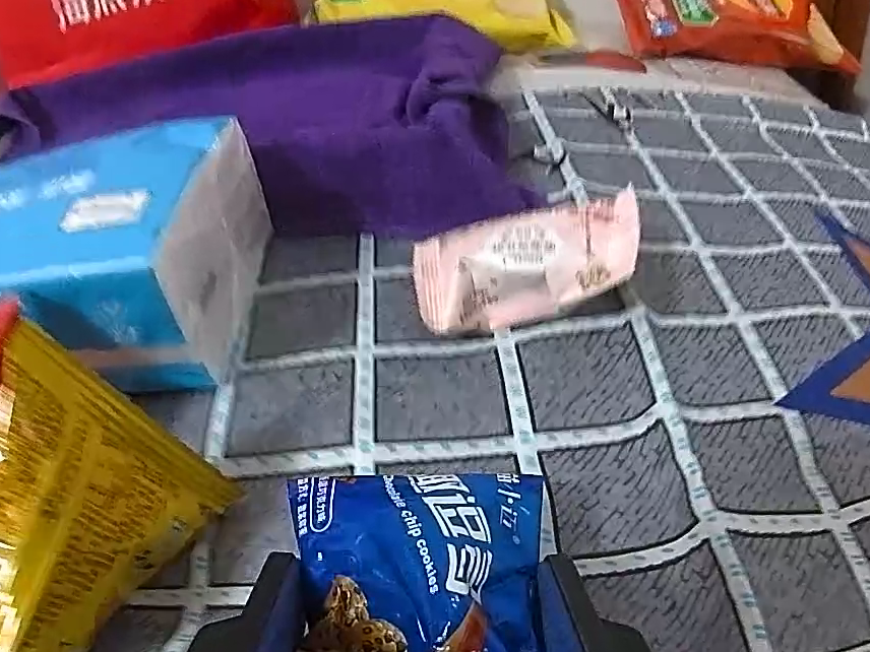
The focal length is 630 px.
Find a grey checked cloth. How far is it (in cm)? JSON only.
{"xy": [816, 565], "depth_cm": 12.6}
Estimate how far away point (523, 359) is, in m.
0.183
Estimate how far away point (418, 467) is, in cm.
16.2
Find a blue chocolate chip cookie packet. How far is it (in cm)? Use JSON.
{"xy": [421, 648], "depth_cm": 10.4}
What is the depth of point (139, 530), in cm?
13.1
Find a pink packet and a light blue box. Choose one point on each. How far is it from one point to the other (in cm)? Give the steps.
Pink packet: pixel (517, 267), depth ~ 17.9 cm
Light blue box: pixel (128, 240), depth ~ 14.9 cm
Gap in the image plane ~ 10.6 cm
Depth gap = 17.9 - 14.9 = 3.0 cm
Distance = sqrt(gap in the image plane**2 + depth gap**2) = sqrt(10.6**2 + 3.0**2) = 11.0 cm
